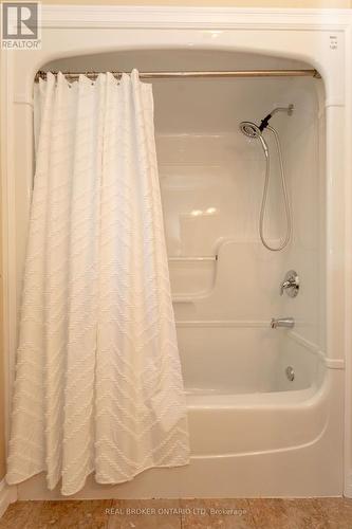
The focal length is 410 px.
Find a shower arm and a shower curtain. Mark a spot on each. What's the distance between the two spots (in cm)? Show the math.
Shower arm: at (274, 112), depth ≈ 209.1 cm
Shower curtain: at (95, 296), depth ≈ 157.4 cm
Gap across the image ≈ 122.3 cm
Depth gap = 209.1 − 157.4 = 51.7 cm
Distance = √(gap across the image² + depth gap²) = √(122.3² + 51.7²) = 132.8 cm
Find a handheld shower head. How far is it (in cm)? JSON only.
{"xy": [254, 133], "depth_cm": 231.0}
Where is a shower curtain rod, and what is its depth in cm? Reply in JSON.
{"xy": [196, 74], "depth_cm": 170.1}
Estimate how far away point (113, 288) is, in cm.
159.2
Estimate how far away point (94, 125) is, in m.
1.638
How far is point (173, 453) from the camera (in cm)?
158.7
